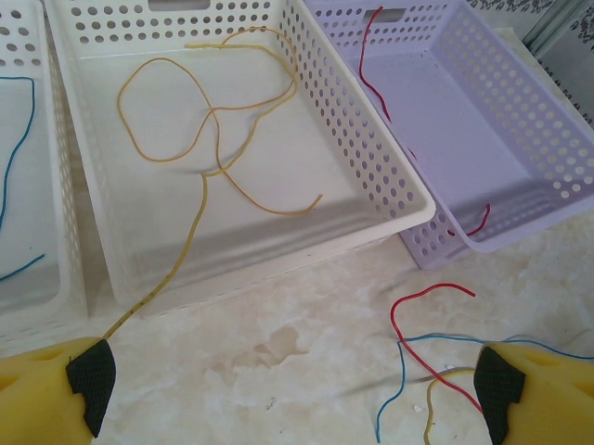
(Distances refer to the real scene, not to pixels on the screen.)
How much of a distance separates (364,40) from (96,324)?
45.4 centimetres

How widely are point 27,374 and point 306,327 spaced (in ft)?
0.859

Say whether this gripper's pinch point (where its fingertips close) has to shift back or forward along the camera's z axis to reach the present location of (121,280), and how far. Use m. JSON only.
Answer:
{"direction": "forward", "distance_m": 0.130}

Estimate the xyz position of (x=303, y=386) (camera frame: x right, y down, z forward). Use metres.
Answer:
(0.010, 0.130, 0.295)

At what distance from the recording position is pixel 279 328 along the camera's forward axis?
31.2 centimetres

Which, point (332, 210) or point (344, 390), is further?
point (332, 210)

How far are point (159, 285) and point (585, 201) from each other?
407mm

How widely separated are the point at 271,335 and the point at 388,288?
4.90 inches

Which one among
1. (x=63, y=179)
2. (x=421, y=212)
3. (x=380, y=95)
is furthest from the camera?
(x=380, y=95)

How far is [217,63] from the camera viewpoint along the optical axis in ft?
1.446

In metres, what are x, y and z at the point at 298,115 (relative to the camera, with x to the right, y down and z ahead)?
(0.009, -0.130, 0.429)

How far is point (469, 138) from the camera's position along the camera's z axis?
487 millimetres

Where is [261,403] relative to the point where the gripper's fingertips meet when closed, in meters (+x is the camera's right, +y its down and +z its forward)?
(-0.024, 0.104, 0.188)

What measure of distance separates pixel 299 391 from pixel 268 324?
0.192 ft

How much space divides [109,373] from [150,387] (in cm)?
20.2

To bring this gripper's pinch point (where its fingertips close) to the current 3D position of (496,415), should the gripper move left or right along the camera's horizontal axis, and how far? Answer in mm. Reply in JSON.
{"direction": "right", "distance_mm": 48}

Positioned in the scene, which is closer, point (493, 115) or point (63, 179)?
point (63, 179)

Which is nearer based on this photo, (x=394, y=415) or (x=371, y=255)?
(x=394, y=415)

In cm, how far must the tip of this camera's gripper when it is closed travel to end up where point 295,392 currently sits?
22.1

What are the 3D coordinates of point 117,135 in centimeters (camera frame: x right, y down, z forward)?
(-17.3, -8.9, 36.1)

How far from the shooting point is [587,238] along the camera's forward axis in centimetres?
45.2

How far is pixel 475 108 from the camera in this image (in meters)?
0.519

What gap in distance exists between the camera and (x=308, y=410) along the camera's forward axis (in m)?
0.287

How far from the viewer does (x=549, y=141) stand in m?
0.447

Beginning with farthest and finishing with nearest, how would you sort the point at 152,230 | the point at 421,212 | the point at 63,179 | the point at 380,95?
the point at 380,95
the point at 152,230
the point at 421,212
the point at 63,179

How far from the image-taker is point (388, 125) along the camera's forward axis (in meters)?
0.341

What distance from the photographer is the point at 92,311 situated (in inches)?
11.20
